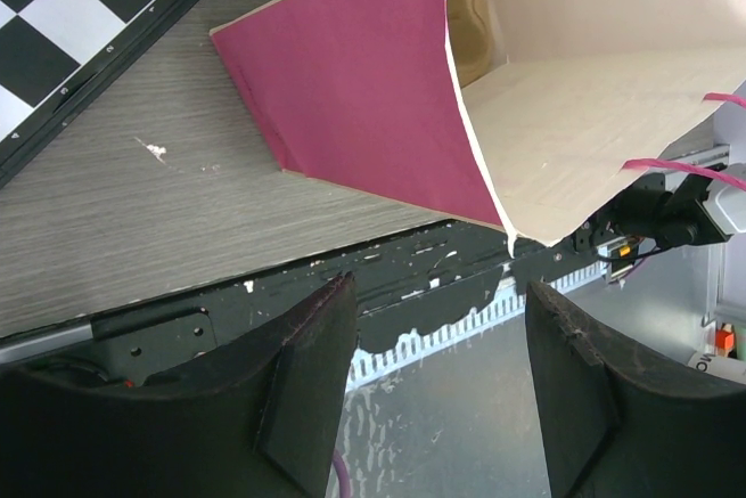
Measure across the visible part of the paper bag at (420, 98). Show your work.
True size ≈ 28.8 cm
Edge pixels: (243, 98), (702, 98)
Apparent size = 702 − 243 = 459 px
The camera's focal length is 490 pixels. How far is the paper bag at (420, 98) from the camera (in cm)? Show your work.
Depth = focal length × true size / apparent size = 490 × 28.8 / 459 = 30.7 cm
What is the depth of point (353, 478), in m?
0.463
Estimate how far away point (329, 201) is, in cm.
41.2
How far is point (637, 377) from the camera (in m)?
0.072
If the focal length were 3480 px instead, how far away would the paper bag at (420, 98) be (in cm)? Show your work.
Depth = focal length × true size / apparent size = 3480 × 28.8 / 459 = 218.4 cm
